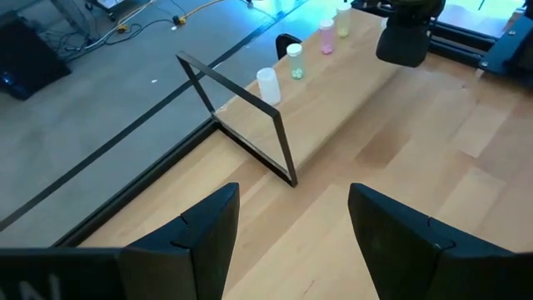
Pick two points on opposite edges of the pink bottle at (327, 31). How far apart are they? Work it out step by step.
Actual span ≈ 6.1 cm
Endpoints: (326, 19), (329, 53)
Span in pixels = √((329 − 326)² + (53 − 19)²) = 34 px
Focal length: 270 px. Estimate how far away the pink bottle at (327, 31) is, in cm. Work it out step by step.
Depth = focal length × actual span ÷ span in pixels = 270 × 6.1 ÷ 34 = 48.4 cm
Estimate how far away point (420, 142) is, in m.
0.440
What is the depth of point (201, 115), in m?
1.770
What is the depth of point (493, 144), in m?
0.416
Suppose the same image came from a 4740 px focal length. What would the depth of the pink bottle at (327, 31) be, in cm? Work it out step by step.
Depth = focal length × actual span ÷ span in pixels = 4740 × 6.1 ÷ 34 = 850.4 cm
